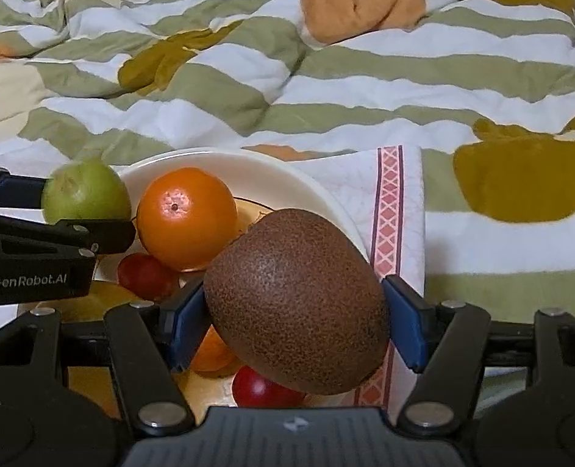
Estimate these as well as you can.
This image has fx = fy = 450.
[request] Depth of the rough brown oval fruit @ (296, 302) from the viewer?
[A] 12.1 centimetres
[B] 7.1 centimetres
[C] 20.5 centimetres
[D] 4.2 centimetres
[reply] [A] 12.1 centimetres
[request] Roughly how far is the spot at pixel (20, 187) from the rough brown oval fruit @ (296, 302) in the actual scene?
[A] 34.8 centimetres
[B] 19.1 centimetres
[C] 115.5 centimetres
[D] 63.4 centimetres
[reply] [B] 19.1 centimetres
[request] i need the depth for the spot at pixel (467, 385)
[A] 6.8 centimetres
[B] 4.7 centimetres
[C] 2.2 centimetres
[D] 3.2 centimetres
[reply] [A] 6.8 centimetres
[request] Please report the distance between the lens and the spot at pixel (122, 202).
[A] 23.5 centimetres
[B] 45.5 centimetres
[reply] [A] 23.5 centimetres
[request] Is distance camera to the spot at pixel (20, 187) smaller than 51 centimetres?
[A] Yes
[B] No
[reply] [A] Yes
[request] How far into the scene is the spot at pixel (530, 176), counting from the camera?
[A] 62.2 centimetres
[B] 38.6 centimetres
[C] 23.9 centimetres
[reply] [B] 38.6 centimetres
